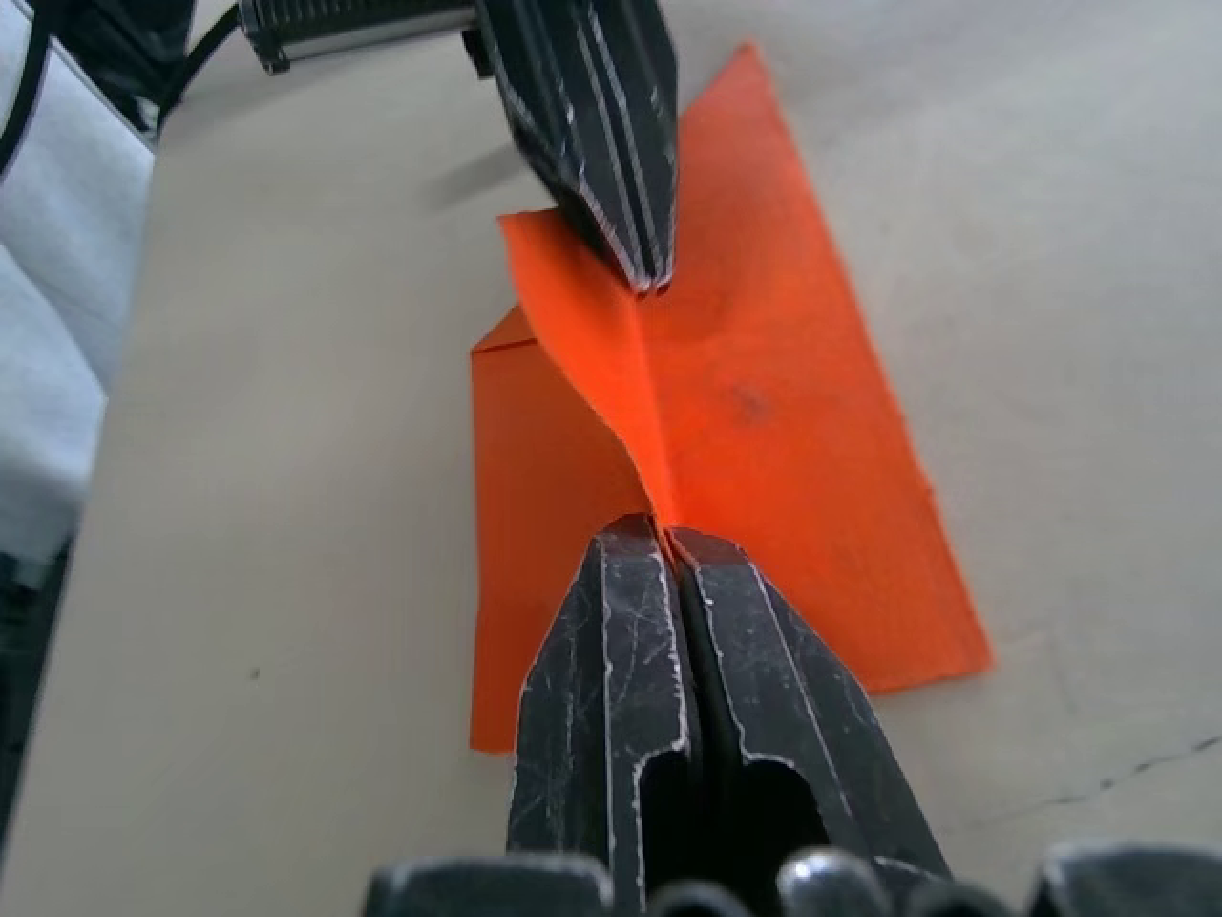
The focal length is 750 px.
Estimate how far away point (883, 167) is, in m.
0.153
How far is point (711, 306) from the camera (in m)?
0.143
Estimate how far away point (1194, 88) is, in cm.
14.2
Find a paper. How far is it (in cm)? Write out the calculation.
Location: (722, 405)
Endpoints: (478, 500), (873, 355)
Apparent span = √((873 - 478)² + (500 - 355)²) = 421 px
Real span ≈ 7.5 cm
Distance from the camera = focal length × real span / apparent span = 750 × 7.5 / 421 = 13.4 cm
